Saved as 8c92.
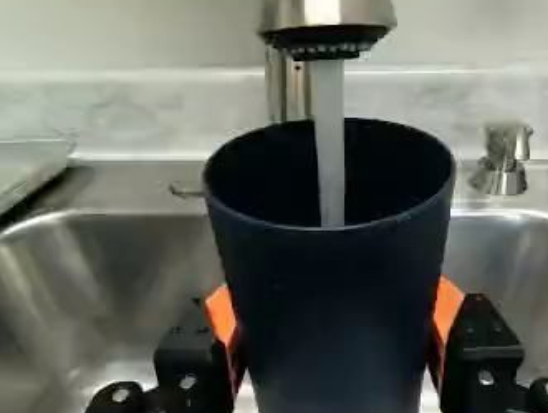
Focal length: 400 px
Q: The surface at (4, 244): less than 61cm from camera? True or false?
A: True
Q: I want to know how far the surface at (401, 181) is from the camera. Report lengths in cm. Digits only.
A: 13.5
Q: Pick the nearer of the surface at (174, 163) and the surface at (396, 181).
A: surface at (396, 181)
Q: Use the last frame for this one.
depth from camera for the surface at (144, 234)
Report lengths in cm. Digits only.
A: 39.6
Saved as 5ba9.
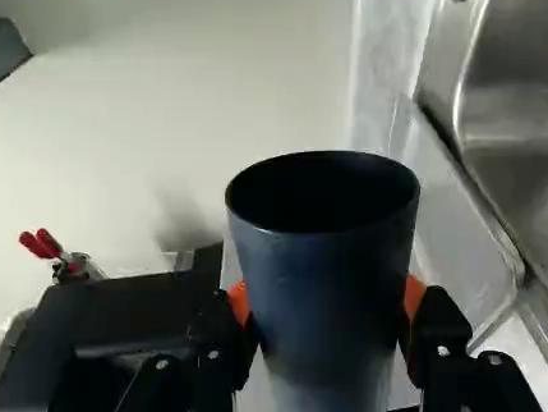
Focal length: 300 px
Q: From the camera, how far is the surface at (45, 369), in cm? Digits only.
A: 47.3
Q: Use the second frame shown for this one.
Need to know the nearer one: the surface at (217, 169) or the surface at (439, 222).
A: surface at (439, 222)
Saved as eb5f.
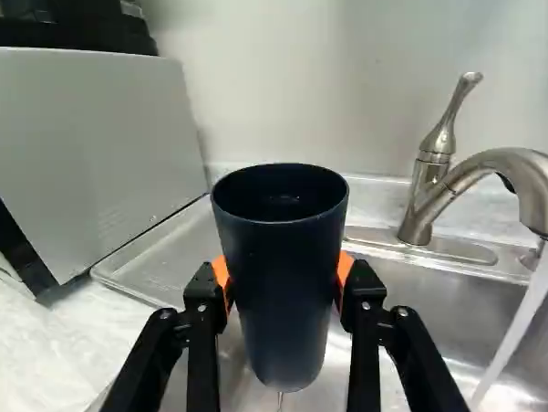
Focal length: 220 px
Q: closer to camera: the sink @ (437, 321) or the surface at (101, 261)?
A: sink @ (437, 321)
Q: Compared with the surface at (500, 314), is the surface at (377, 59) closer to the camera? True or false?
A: False
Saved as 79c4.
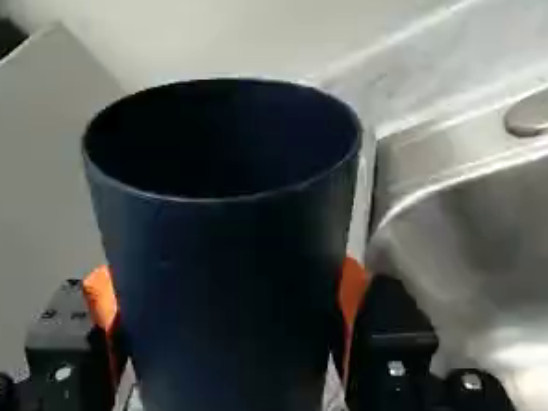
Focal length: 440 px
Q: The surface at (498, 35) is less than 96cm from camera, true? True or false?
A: True
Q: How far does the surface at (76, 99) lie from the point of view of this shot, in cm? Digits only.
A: 45.8
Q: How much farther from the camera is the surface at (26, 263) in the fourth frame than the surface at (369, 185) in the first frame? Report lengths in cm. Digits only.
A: 22.2
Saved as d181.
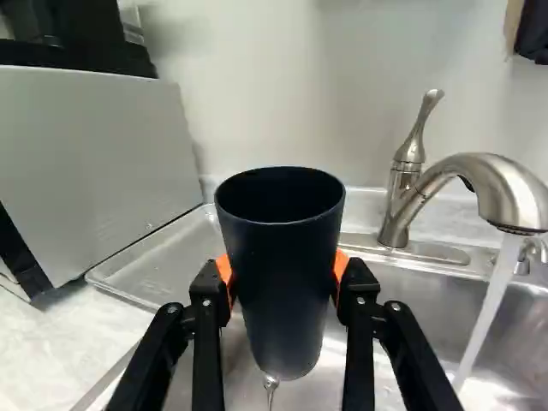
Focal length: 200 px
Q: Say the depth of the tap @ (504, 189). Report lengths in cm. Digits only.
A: 16.1
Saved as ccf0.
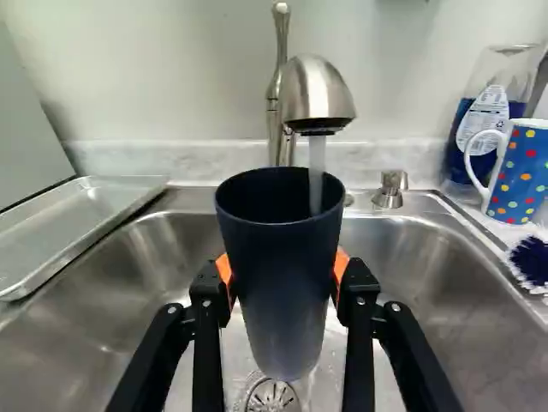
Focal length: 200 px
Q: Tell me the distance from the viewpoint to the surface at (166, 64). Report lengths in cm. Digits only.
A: 38.6
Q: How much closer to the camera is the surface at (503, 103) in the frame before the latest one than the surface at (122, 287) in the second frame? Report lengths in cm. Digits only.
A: 21.7
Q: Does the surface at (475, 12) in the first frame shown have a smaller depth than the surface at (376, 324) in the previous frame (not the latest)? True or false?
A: False
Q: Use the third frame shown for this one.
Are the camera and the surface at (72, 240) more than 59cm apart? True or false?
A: False
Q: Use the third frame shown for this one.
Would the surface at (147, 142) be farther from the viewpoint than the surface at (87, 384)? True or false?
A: True
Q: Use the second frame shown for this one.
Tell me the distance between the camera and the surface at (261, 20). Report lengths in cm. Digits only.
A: 42.1
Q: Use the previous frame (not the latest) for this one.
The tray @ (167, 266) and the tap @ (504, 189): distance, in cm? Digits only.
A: 46.4
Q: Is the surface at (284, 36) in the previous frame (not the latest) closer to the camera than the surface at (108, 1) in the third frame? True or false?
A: False
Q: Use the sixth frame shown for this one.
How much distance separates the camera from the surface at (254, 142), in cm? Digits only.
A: 43.4
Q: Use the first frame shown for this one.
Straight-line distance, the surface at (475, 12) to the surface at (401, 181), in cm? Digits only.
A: 34.1
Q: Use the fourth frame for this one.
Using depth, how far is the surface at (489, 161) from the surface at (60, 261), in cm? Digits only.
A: 39.3
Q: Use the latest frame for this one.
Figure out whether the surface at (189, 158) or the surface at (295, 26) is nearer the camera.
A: surface at (295, 26)
